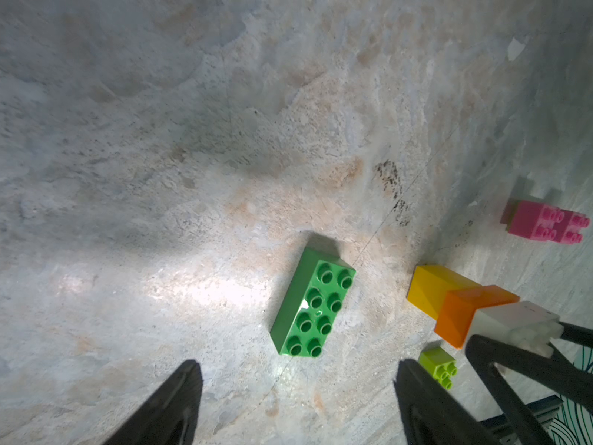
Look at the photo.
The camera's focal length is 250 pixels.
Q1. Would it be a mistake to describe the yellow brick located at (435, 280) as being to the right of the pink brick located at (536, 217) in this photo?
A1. yes

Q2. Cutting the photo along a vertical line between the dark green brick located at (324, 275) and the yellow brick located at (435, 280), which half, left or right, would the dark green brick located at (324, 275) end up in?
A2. left

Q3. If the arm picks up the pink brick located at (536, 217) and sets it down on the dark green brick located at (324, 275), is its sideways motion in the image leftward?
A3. yes

